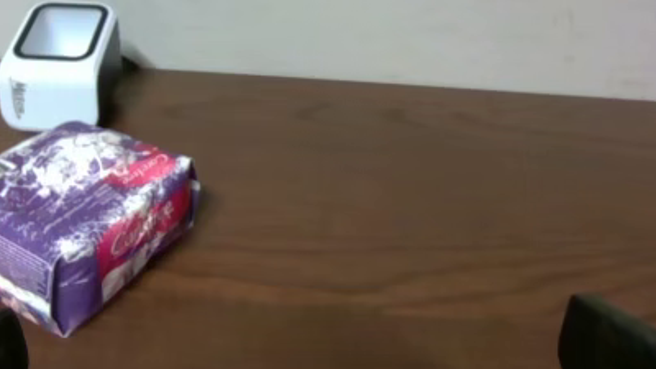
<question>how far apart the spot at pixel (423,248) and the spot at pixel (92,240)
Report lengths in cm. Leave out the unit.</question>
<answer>21.6</answer>
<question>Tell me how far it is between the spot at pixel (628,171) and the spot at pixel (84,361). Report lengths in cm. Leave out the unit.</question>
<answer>46.4</answer>
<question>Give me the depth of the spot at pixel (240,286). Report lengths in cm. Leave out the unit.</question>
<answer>32.8</answer>
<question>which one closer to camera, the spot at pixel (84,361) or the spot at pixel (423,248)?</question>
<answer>spot at pixel (84,361)</answer>
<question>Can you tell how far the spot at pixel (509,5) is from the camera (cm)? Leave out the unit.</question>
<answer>56.7</answer>
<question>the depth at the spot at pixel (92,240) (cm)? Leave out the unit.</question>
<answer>26.8</answer>
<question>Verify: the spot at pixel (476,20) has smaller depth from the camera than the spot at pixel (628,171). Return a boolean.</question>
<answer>false</answer>
